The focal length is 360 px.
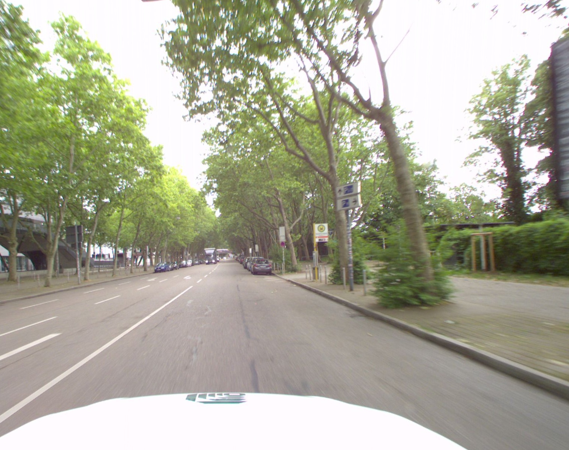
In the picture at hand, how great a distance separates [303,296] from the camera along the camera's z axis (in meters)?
14.8

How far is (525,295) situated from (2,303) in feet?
68.0

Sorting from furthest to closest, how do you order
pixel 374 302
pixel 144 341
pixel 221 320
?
1. pixel 374 302
2. pixel 221 320
3. pixel 144 341

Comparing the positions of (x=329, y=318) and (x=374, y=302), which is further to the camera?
(x=374, y=302)

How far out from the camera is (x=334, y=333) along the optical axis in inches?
302

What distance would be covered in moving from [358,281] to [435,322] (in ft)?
28.4

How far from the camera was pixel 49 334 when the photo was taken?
23.3 feet

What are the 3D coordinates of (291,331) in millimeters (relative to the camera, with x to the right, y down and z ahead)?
(94, 2200, 7656)

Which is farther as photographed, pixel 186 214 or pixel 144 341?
pixel 186 214

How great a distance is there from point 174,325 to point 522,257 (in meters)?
17.1

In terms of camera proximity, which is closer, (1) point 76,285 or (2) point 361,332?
(2) point 361,332

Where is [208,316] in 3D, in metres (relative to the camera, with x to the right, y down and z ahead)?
(-2.04, 2.37, 9.22)

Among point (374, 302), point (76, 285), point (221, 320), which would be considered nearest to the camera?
point (221, 320)

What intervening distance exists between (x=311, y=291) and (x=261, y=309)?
6.51 metres

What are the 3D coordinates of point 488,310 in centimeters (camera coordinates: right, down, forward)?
(465, 202, 964)

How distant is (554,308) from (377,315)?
12.3ft

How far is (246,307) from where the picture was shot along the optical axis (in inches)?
433

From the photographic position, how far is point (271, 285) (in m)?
20.4

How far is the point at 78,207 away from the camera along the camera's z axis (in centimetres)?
4682

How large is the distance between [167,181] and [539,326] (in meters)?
43.9

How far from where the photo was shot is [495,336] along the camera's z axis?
7.21m

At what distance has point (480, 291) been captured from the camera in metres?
13.5

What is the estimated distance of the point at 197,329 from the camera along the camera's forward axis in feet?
25.0
